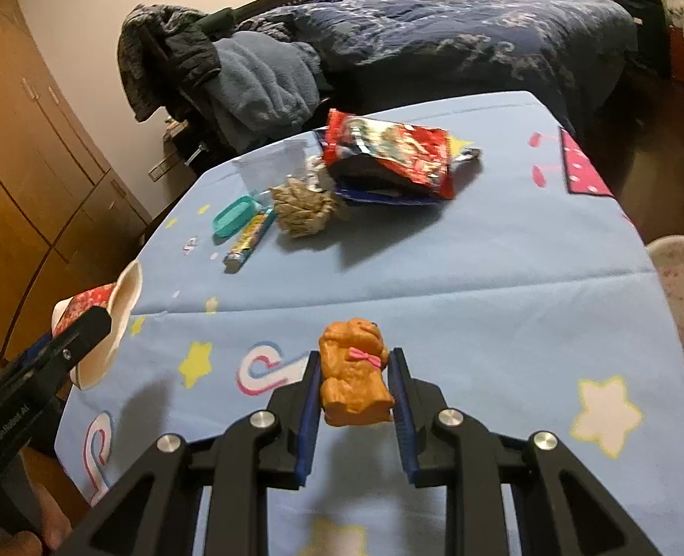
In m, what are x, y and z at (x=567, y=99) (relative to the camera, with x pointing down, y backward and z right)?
(-0.368, -0.438, 0.455)

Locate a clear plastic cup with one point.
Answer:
(273,165)

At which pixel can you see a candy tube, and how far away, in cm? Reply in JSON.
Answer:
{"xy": [250, 242], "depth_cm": 27.4}

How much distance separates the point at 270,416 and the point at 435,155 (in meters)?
0.233

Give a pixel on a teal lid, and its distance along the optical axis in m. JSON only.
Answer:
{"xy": [234, 216], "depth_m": 0.319}

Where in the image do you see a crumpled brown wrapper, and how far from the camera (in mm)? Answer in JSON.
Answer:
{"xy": [303, 206], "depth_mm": 241}

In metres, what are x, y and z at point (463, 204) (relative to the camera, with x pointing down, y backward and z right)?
(-0.053, -0.210, 0.087)

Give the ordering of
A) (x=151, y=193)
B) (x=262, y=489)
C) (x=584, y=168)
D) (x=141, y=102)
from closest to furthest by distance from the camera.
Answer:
(x=262, y=489), (x=584, y=168), (x=141, y=102), (x=151, y=193)

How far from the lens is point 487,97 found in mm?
320

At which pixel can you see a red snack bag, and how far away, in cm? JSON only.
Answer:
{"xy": [387, 155], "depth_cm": 21.3}

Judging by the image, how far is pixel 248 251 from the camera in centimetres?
27.2

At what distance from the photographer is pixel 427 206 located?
0.736 ft

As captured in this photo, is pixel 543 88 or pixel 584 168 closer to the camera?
pixel 584 168

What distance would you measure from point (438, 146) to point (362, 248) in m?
0.116

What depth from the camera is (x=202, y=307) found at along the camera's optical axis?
254 mm

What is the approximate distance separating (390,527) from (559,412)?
8.9cm

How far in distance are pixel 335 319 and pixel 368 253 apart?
54mm

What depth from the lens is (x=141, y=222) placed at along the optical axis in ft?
5.126

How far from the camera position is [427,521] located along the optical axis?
98 mm

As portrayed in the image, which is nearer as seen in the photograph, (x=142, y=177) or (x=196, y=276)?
(x=196, y=276)

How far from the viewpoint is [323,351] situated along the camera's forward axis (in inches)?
4.42

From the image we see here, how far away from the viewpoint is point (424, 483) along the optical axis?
0.207 ft
